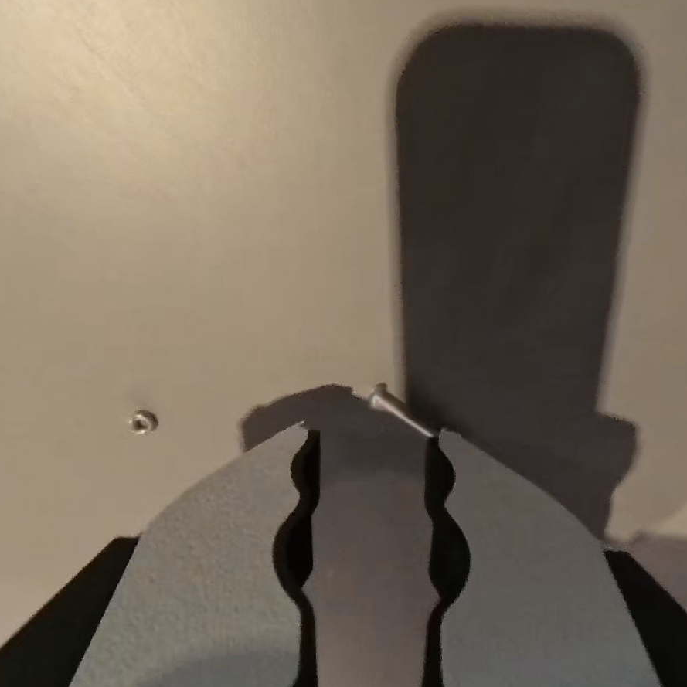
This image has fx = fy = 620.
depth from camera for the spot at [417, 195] 141 mm
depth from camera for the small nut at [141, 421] 154 mm
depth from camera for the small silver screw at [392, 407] 154 mm
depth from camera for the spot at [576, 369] 156 mm
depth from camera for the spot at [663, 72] 136 mm
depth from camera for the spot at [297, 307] 147 mm
